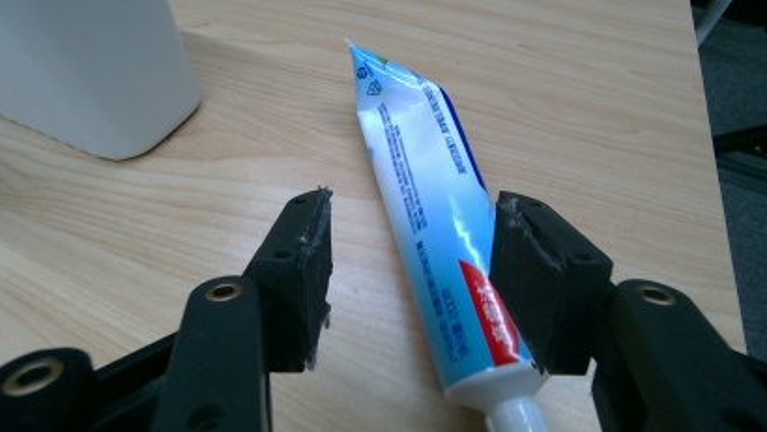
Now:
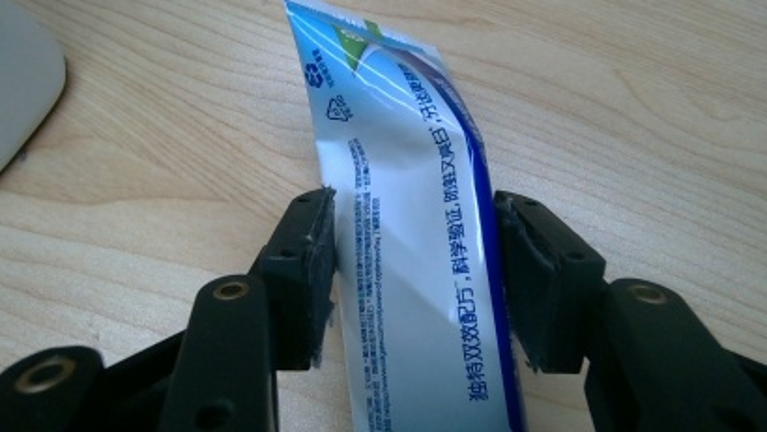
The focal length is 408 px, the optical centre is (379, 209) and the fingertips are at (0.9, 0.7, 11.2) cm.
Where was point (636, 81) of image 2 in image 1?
[522, 101]
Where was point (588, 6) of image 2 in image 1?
[491, 72]
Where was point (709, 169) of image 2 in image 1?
[568, 135]
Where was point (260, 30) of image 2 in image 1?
[315, 84]
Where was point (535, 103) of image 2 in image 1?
[473, 110]
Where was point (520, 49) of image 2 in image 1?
[460, 89]
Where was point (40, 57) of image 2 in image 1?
[186, 90]
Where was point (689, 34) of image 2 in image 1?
[544, 83]
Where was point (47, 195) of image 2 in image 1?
[183, 157]
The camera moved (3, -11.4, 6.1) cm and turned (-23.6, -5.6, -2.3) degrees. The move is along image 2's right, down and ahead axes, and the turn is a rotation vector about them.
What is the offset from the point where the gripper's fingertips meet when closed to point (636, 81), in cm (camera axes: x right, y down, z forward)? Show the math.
Match in image 1: (522, 101)
Lens distortion: small
Without the rotation = (522, 101) rotated by (23.6, 5.6, 2.3) degrees = (619, -117)
Shift in y = -117 - 81 = -198 px
Pixels from centre = -117 - 209 = -326 px
Depth = (focal length * move down - pixels from centre * move ahead) / shift = (408 * (-11.4) - (-326) * 6.1) / (-198) = (-4651.2 - (-1988.6)) / (-198) = -2662.6 / (-198) = 13.4 cm
Right of the camera: about 8.6 cm
Down from the camera: about -4.2 cm
Offset = (right, down, depth) - fingertips = (8.6, -4.2, 13.4) - (0.9, 0.7, 11.2) = (7.7, -4.9, 2.2) cm
Between the fingers? no
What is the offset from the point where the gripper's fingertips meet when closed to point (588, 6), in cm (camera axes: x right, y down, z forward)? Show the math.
Match in image 1: (491, 72)
Lens distortion: small
Without the rotation = (491, 72) rotated by (23.6, 5.6, 2.3) degrees = (586, -164)
Shift in y = -164 - 6 = -170 px
Pixels from centre = -164 - 209 = -373 px
Depth = (focal length * move down - pixels from centre * move ahead) / shift = (408 * (-11.4) - (-373) * 6.1) / (-170) = (-4651.2 - (-2275.3)) / (-170) = -2375.9 / (-170) = 14.0 cm
Right of the camera = (x - centre x) * depth / focal length = (588 - 379) * 14.0 / 408 = 7.2 cm
Down from the camera = (y - centre y) * depth / focal length = (6 - 209) * 14.0 / 408 = -7.0 cm
Offset = (right, down, depth) - fingertips = (7.2, -7.0, 14.0) - (0.9, 0.7, 11.2) = (6.3, -7.7, 2.8) cm
Between the fingers? no
